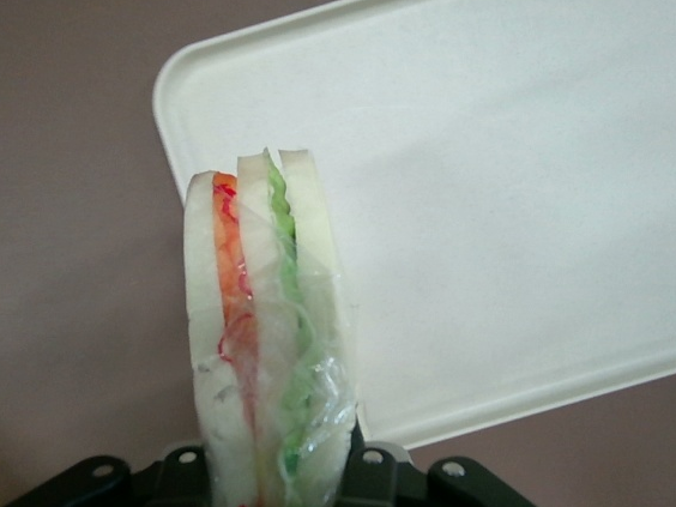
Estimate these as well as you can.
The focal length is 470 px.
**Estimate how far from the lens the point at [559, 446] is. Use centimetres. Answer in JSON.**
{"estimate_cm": 30.4}

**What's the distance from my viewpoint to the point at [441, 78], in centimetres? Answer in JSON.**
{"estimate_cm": 27.4}

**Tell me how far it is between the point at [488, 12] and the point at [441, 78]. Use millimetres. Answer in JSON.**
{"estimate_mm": 45}

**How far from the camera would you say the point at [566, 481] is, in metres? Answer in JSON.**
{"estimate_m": 0.307}

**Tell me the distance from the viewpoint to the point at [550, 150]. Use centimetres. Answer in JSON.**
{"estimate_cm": 28.1}

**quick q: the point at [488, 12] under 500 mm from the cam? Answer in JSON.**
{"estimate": true}

